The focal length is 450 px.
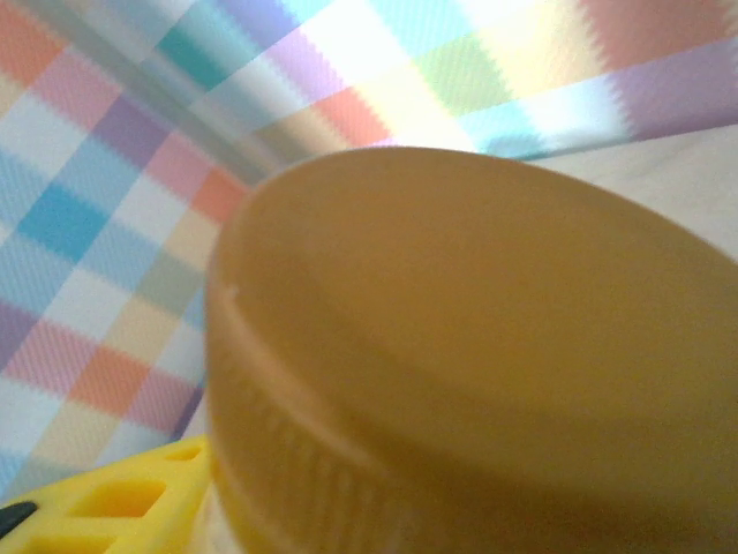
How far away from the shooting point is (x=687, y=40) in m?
0.35

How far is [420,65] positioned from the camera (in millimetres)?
474

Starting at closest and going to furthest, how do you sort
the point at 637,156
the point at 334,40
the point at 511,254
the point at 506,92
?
the point at 511,254, the point at 637,156, the point at 506,92, the point at 334,40

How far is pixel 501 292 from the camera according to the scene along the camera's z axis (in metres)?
0.07

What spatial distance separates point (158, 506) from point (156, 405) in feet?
2.50

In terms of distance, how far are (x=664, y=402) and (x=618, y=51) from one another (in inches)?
16.21

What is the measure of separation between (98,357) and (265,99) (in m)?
0.46

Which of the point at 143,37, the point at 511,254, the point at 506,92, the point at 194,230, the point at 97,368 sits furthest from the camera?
the point at 194,230

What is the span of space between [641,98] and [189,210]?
655mm

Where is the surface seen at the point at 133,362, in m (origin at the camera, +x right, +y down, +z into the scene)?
(-0.364, 0.133, 0.711)

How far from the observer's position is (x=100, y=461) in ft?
2.24

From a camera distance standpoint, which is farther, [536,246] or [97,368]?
[97,368]

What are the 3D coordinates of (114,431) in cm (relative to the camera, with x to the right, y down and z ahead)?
(-38.4, 23.5, 69.4)

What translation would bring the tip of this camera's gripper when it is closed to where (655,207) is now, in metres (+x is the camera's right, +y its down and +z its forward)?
(0.249, -0.096, 0.292)

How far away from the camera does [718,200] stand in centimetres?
35.3

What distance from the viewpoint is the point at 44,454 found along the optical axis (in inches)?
24.95

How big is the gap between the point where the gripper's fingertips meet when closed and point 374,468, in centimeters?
4.3

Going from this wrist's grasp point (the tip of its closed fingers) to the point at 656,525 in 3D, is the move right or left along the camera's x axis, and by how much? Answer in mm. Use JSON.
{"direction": "right", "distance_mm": 31}

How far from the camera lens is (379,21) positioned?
446 mm

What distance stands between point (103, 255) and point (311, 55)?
0.43 meters

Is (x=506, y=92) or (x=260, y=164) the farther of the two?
(x=260, y=164)

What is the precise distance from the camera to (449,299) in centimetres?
6.9

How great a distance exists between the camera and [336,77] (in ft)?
1.77

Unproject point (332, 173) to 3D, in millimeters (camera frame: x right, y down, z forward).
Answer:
(-6, -21, 92)

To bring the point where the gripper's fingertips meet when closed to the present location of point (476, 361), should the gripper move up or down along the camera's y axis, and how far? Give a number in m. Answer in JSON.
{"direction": "up", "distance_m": 0.024}

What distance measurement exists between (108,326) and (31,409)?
0.14 metres
